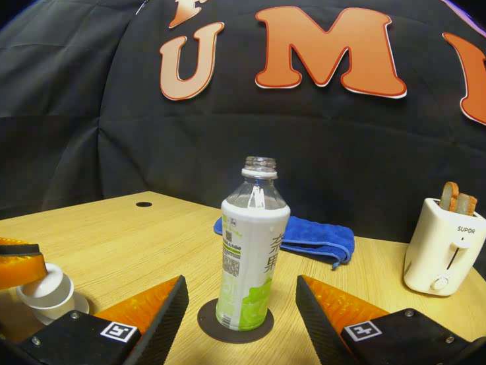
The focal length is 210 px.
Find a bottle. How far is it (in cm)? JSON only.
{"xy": [254, 208], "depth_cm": 15.1}
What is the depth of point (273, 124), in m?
0.457
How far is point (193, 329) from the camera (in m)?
0.191
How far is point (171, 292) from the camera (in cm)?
11.3
